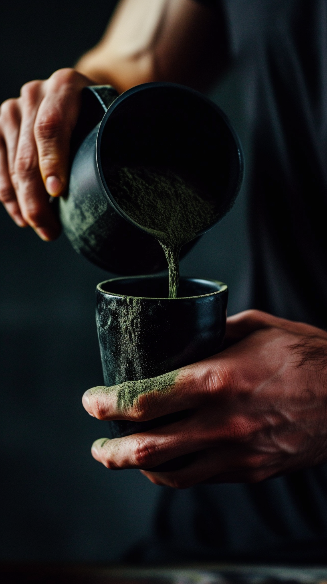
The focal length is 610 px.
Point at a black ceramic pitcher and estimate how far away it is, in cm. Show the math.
Position in the image: (150, 144)
Endpoints: (76, 249), (202, 95)
Apparent size = √((202 - 76)² + (249 - 95)²) = 199 px
Physical size ≈ 12.5 cm
Distance from the camera = focal length · physical size / apparent size = 610 · 12.5 / 199 = 38.3 cm
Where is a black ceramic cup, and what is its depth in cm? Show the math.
Position in the image: (156, 331)
Endpoints: (109, 436), (202, 280)
Apparent size = √((202 - 109)² + (436 - 280)²) = 182 px
Physical size ≈ 10.6 cm
Distance from the camera = focal length · physical size / apparent size = 610 · 10.6 / 182 = 35.5 cm
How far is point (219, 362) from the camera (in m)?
0.355
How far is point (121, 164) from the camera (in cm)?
36.6
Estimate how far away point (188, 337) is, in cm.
34.8
